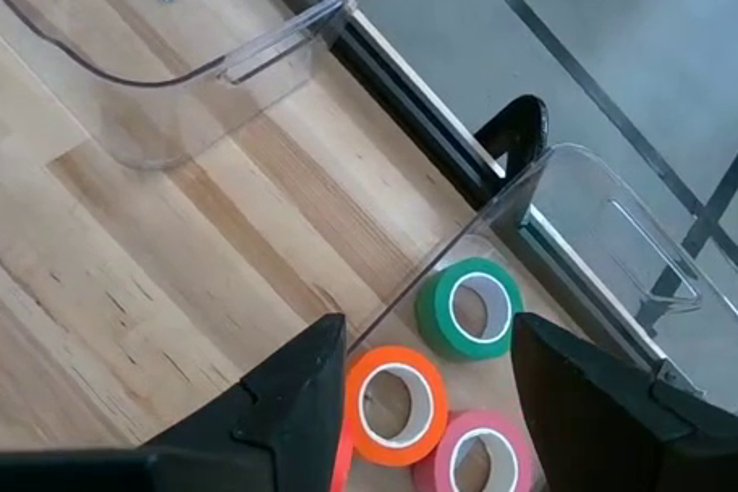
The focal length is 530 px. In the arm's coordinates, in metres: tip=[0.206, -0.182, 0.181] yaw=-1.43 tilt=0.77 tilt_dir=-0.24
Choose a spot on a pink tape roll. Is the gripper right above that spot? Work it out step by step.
Pink tape roll: at (508, 452)
Where the gripper would land: (284, 391)
Error right in the image ≈ 0.122 m
Error up in the image ≈ -0.031 m
Image right, in the arm's axes = (cos(yaw), sin(yaw)) = (cos(-1.43), sin(-1.43)) = (0.140, -0.990)
Image up, in the arm's axes = (-sin(yaw), cos(yaw)) = (0.990, 0.140)
Move = error right · image right + error up · image up = 0.122 · (0.140, -0.990) + (-0.031) · (0.990, 0.140) = (-0.014, -0.125) m
Target = tip + move = (0.206, -0.182) + (-0.014, -0.125) = (0.192, -0.307) m
Length of the move = √((-0.014)² + (-0.125)²) = 0.126 m
Lined up (within 0.02 m)? 0.126 ≥ 0.02, so no
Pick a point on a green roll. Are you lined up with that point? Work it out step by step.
Green roll: at (476, 274)
Where the gripper would land: (284, 391)
Error right in the image ≈ 0.107 m
Error up in the image ≈ 0.070 m
Image right, in the arm's axes = (cos(yaw), sin(yaw)) = (cos(-1.43), sin(-1.43)) = (0.140, -0.990)
Image up, in the arm's axes = (-sin(yaw), cos(yaw)) = (0.990, 0.140)
Move = error right · image right + error up · image up = 0.107 · (0.140, -0.990) + 0.070 · (0.990, 0.140) = (0.084, -0.096) m
Target = tip + move = (0.206, -0.182) + (0.084, -0.096) = (0.290, -0.278) m
Length of the move = √(0.084² + (-0.096)²) = 0.128 m
Lined up (within 0.02 m)? 0.128 ≥ 0.02, so no
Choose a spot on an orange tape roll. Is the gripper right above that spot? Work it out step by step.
Orange tape roll: at (397, 452)
Where the gripper would land: (284, 391)
Error right in the image ≈ 0.055 m
Error up in the image ≈ -0.031 m
Image right, in the arm's axes = (cos(yaw), sin(yaw)) = (cos(-1.43), sin(-1.43)) = (0.140, -0.990)
Image up, in the arm's axes = (-sin(yaw), cos(yaw)) = (0.990, 0.140)
Move = error right · image right + error up · image up = 0.055 · (0.140, -0.990) + (-0.031) · (0.990, 0.140) = (-0.023, -0.059) m
Target = tip + move = (0.206, -0.182) + (-0.023, -0.059) = (0.183, -0.241) m
Length of the move = √((-0.023)² + (-0.059)²) = 0.063 m
Lined up (within 0.02 m)? 0.063 ≥ 0.02, so no
